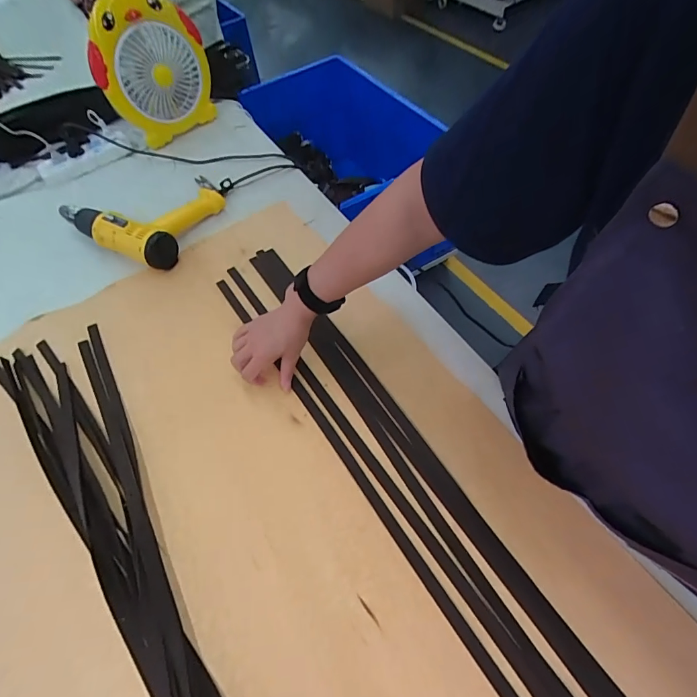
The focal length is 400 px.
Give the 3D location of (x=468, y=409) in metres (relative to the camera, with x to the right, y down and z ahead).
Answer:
(0.163, 0.082, 0.544)

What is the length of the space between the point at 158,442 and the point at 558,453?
0.512 metres

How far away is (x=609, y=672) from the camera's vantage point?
39.6cm

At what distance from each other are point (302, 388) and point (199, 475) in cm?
18.1

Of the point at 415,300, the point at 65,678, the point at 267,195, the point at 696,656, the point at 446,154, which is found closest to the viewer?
the point at 446,154

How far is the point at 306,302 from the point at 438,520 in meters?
0.310

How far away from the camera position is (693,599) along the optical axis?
40.4 centimetres

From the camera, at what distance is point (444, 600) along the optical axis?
0.437 metres

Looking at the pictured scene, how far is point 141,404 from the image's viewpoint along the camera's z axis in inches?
23.88

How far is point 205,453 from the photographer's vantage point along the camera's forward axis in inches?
21.92

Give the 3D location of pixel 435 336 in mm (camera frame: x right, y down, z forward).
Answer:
(132, -19, 608)

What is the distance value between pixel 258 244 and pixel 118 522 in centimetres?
49.0

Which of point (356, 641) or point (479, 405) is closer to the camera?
point (356, 641)

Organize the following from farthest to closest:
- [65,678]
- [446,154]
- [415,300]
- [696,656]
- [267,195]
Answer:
[267,195] → [415,300] → [65,678] → [696,656] → [446,154]

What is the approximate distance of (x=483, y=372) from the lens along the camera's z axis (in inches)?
22.21

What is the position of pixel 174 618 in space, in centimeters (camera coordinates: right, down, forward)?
(-19.6, 30.4, 45.1)

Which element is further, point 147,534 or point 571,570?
point 147,534

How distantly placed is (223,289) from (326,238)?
0.209 metres

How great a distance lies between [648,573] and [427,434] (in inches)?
10.62

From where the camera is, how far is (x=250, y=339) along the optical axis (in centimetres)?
57.0

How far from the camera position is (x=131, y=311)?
705mm

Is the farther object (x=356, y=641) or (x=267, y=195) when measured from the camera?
(x=267, y=195)

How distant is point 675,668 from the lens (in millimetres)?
387
